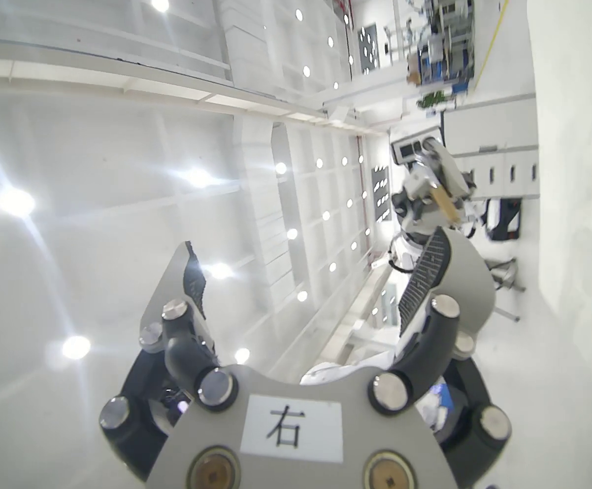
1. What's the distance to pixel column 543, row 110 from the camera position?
0.39 metres
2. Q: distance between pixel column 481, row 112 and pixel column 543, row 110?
1.57 metres
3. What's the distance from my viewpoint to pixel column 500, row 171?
1.53 metres
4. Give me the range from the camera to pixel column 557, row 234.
0.39 metres
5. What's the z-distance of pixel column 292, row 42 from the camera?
5.00 metres
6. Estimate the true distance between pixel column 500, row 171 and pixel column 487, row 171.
0.08 metres
